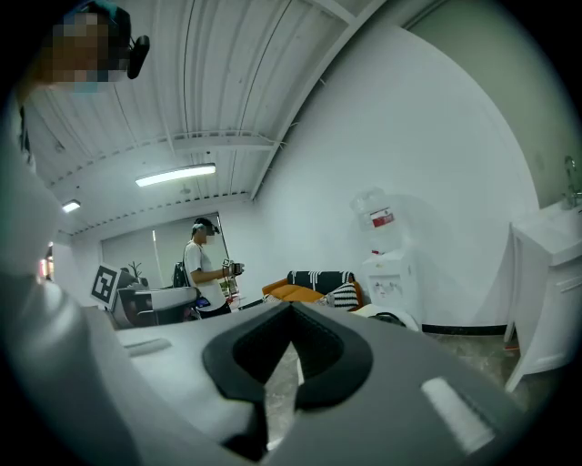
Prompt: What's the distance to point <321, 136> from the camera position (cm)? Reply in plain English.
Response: Measured from the camera, point <321, 136> is 135.3 centimetres away.

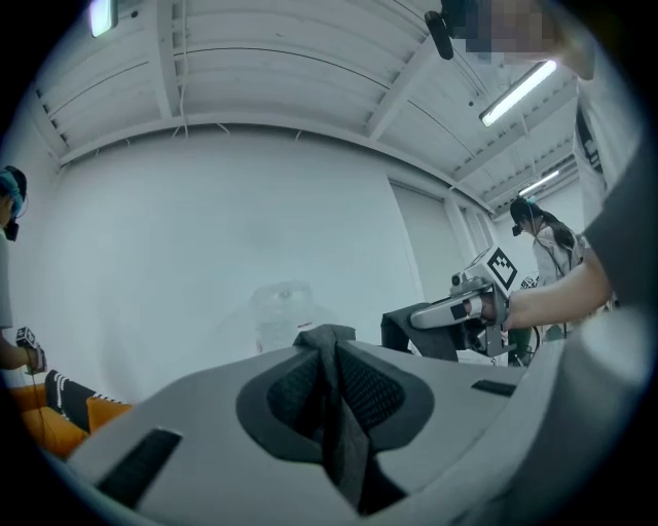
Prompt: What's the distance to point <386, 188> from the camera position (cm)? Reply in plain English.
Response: Measured from the camera, point <386, 188> is 143.0 centimetres away.

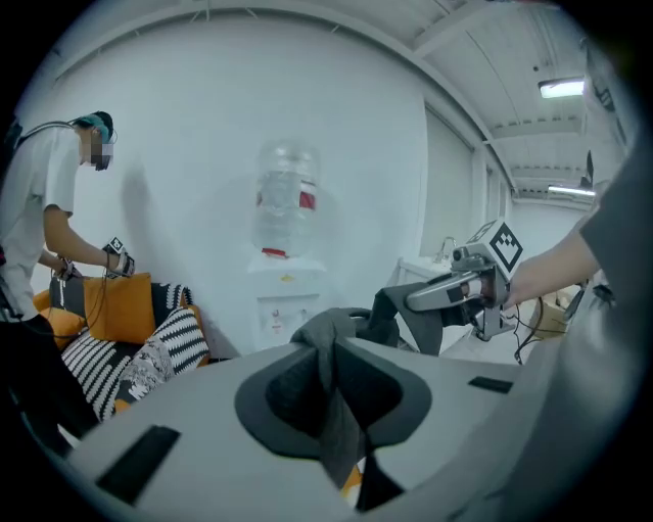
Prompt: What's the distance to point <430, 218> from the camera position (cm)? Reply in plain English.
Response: Measured from the camera, point <430, 218> is 135.7 centimetres away.

